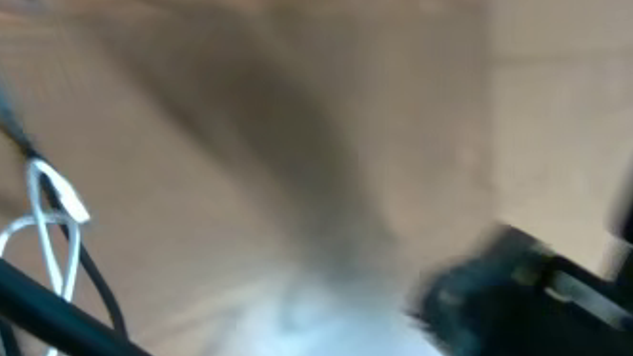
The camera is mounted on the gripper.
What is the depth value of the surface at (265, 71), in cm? About 42cm.
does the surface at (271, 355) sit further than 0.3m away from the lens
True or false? True.
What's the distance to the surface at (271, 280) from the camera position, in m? About 0.42m.
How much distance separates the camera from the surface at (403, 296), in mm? About 621mm.
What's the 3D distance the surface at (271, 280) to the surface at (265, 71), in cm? About 14cm.
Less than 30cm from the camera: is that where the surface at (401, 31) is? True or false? False.
